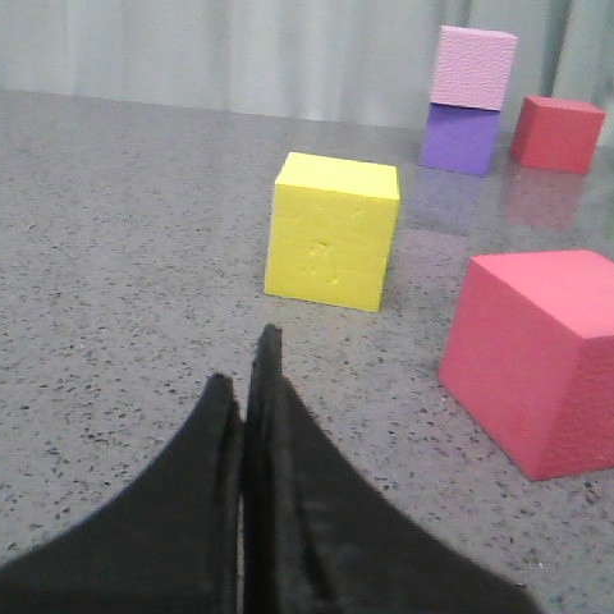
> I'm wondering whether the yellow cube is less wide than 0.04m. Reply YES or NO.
NO
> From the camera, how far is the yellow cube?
0.309m
